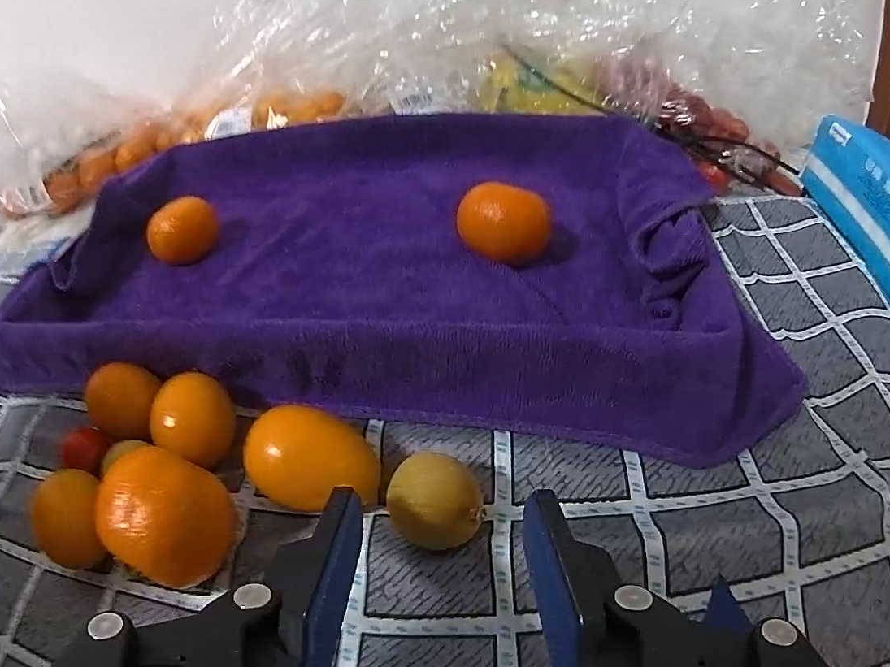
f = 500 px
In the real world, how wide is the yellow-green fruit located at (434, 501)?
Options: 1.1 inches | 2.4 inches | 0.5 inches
1.1 inches
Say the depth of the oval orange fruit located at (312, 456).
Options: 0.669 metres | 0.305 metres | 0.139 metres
0.139 metres
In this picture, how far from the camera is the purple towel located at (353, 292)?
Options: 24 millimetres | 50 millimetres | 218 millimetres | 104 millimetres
218 millimetres
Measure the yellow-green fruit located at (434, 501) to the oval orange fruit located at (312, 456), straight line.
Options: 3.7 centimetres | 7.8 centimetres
3.7 centimetres
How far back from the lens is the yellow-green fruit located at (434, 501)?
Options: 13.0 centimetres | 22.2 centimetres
13.0 centimetres
